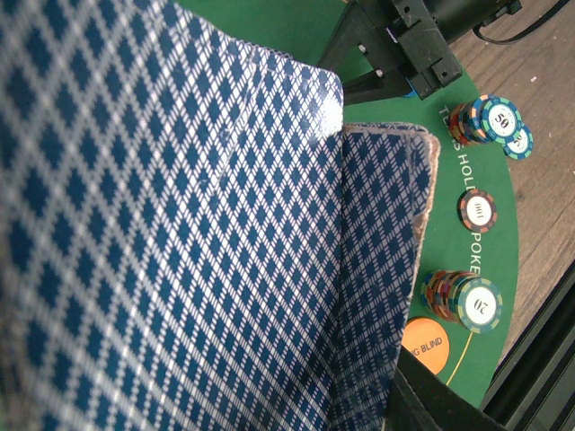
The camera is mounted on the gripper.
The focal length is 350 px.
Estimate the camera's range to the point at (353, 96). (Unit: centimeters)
approx. 25.9 cm
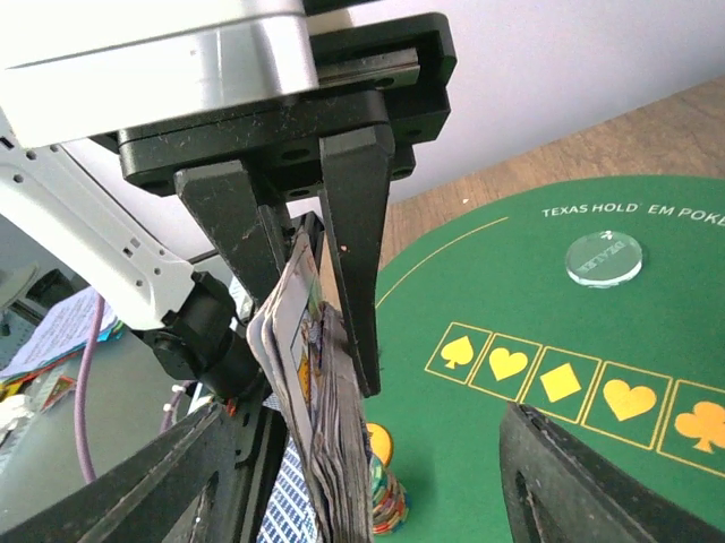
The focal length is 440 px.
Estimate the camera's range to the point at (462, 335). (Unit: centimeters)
approx. 41.0 cm
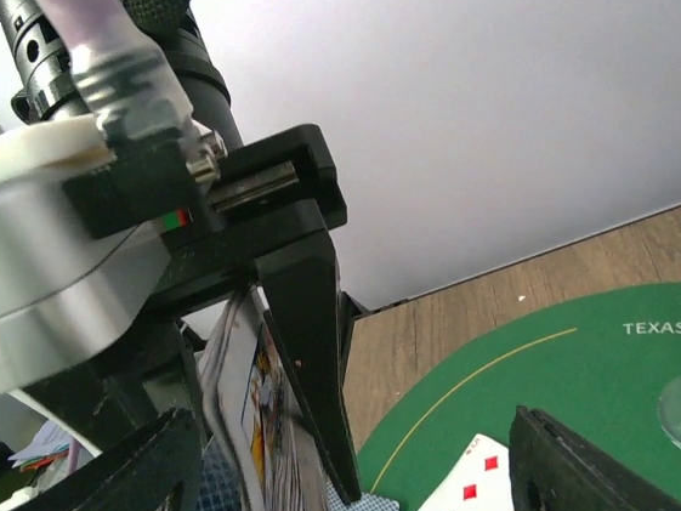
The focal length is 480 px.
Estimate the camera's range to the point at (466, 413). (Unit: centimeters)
approx. 39.8 cm
